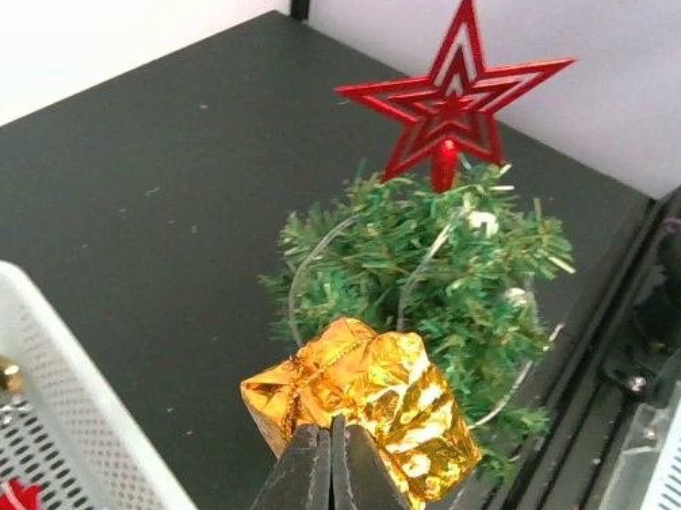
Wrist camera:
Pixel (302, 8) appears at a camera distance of 1020 millimeters.
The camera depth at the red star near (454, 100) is 217 millimeters.
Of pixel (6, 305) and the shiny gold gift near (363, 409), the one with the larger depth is pixel (6, 305).
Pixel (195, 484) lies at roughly 427 millimeters from the camera.
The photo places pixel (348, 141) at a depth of 756 millimeters.
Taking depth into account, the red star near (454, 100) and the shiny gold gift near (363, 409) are 156 millimeters apart.
